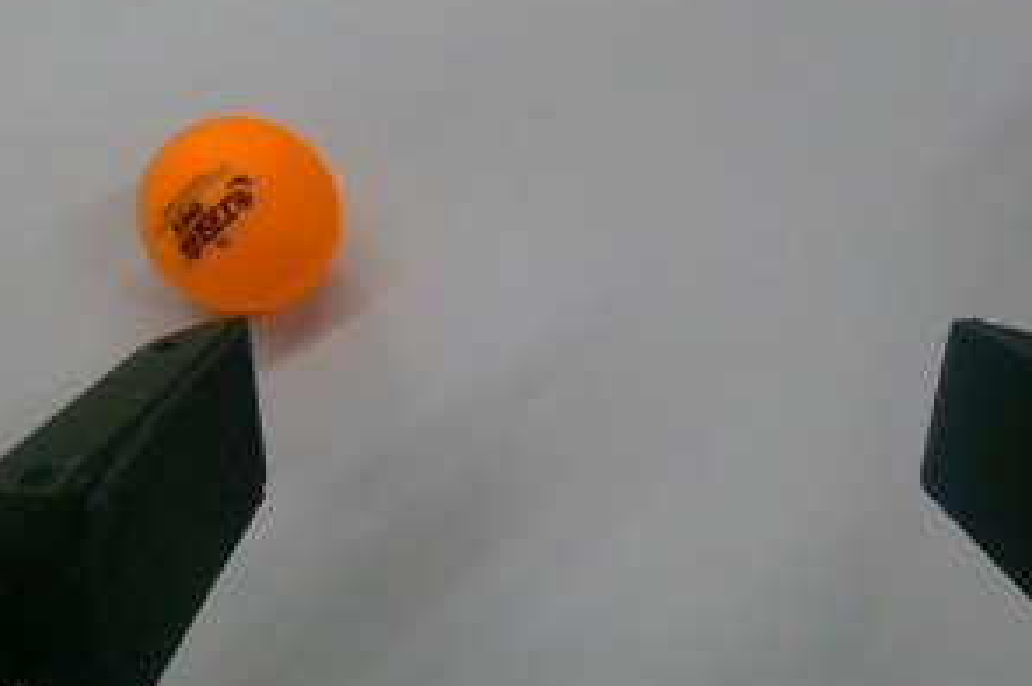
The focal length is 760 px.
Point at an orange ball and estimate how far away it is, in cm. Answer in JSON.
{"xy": [239, 197], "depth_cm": 13.9}
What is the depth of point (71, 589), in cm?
6.3
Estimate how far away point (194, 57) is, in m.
0.20
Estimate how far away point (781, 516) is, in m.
0.17
